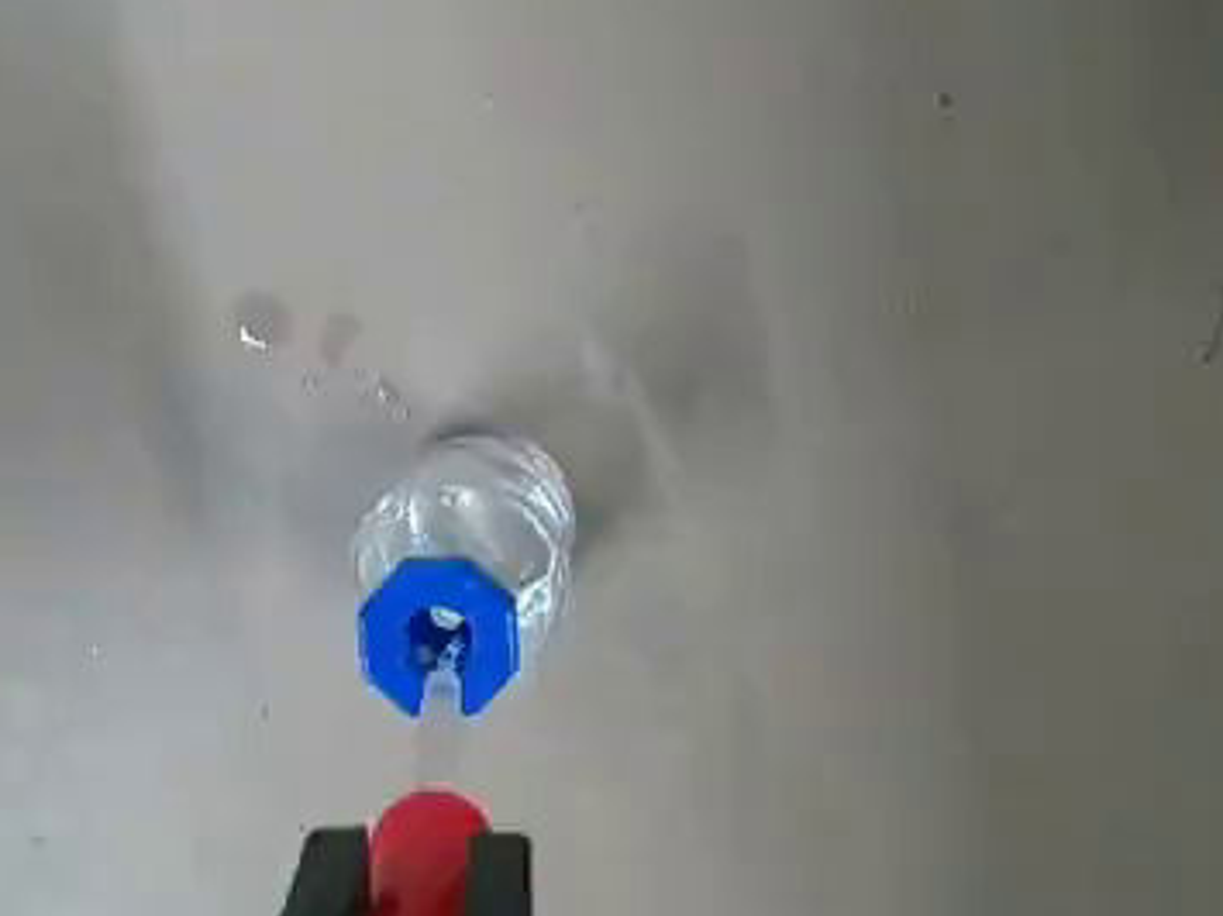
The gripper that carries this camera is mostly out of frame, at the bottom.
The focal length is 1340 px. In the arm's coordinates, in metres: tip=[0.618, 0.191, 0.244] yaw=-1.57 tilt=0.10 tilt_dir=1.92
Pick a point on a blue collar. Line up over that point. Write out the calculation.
Blue collar: pixel (442, 621)
Where the gripper would land: (527, 558)
Error right in the picture ≈ -0.017 m
Error up in the picture ≈ -0.009 m
Picture right, in the arm's axes = (cos(yaw), sin(yaw)) = (cos(-1.57), sin(-1.57)) = (0.001, -1.000)
Picture up, in the arm's axes = (-sin(yaw), cos(yaw)) = (1.000, 0.001)
Move = error right × picture right + error up × picture up = -0.017 × (0.001, -1.000) + (-0.009) × (1.000, 0.001) = (-0.009, 0.017) m
Target = tip + move = (0.618, 0.191) + (-0.009, 0.017) = (0.609, 0.208) m
Distance to move = √((-0.009)² + 0.017²) = 0.019 m
Lined up before the move (within 0.02 m)? 0.019 < 0.02, so yes
